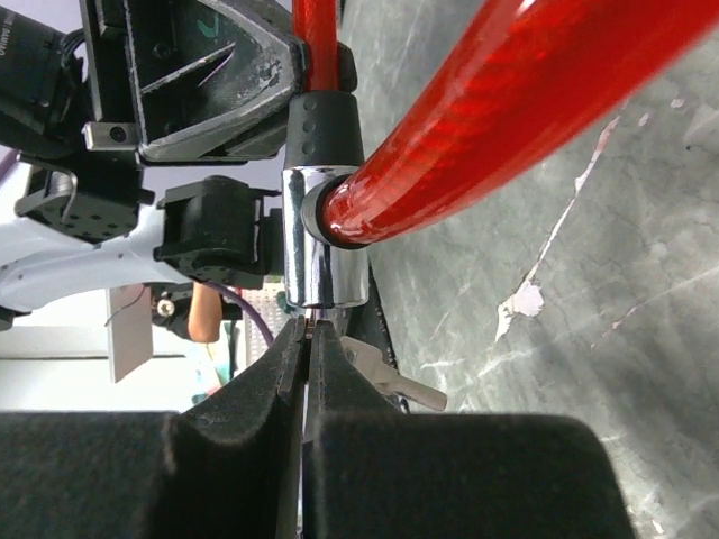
point (188,380) distance to camera: 328.5 cm
the thin metal key at (307,327) depth value: 13.1 cm
greater camera distance (point (316,30), point (411,276)): point (411,276)
the chrome lock cylinder at (324,241)–the thin metal key at (307,327) distance: 2.4 cm
camera depth of point (643,297): 11.9 cm
depth reading for point (636,363): 12.1 cm
